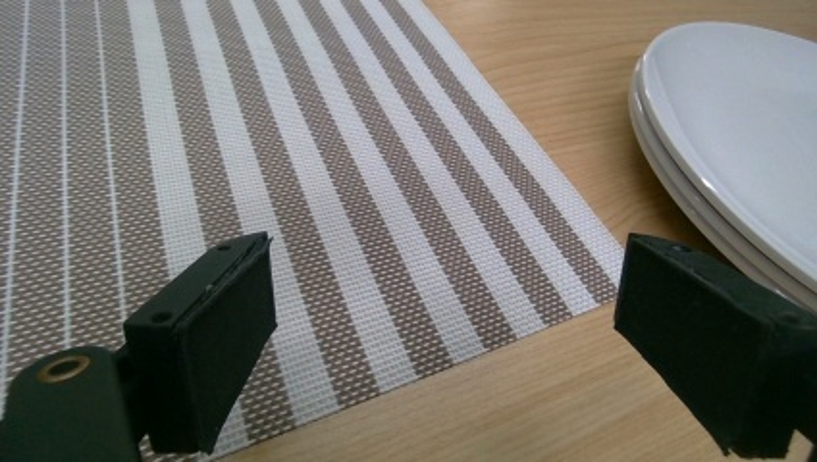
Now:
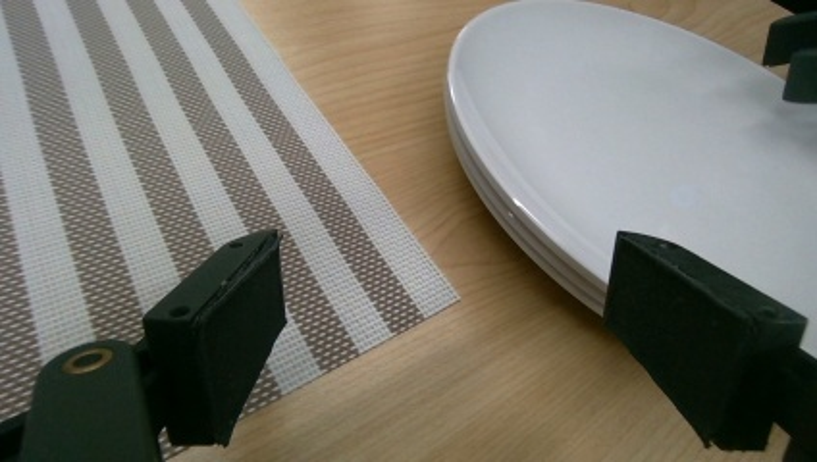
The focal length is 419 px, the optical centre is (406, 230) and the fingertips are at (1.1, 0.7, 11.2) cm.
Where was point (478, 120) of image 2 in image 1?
[674, 121]
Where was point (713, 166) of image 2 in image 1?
out of view
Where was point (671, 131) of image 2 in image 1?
out of view
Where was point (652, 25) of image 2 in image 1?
out of view
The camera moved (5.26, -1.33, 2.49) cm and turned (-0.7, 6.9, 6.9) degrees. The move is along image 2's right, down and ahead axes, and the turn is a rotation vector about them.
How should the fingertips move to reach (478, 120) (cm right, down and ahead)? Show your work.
Match in image 1: (674, 121)
Lens distortion: small
With the camera's turn undone = (674, 121) rotated by (0.7, -6.9, -6.9) degrees = (595, 96)
Shift in x = 595 − 478 = 117 px
Pixels from centre = 595 − 406 = 189 px
Depth = (focal length × move right − pixels from centre × move ahead) ÷ shift = (419 × 5.26 − 189 × 2.49) ÷ 117 = (2203.94 − 470.61) ÷ 117 = 1733.33 ÷ 117 = 14.8 cm
Right of the camera = (x − centre x) × depth ÷ focal length = (478 − 406) × 14.8 ÷ 419 = 2.5 cm
Down from the camera = (y − centre y) × depth ÷ focal length = (120 − 230) × 14.8 ÷ 419 = -3.9 cm
Offset = (right, down, depth) − fingertips = (2.5, -3.9, 14.8) − (1.1, 0.7, 11.2) = (1.4, -4.6, 3.6) cm
Is that point where the fingertips would close? no
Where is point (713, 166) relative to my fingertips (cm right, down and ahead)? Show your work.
Match in image 1: out of view, so can't triangulate
Estimated depth ≈ 18.6 cm
Right of the camera ≈ 13.8 cm
Down from the camera ≈ -2.9 cm
Offset = (right, down, depth) − fingertips = (13.8, -2.9, 18.6) − (1.1, 0.7, 11.2) = (12.7, -3.6, 7.4) cm
Is that point where the fingertips would close? no
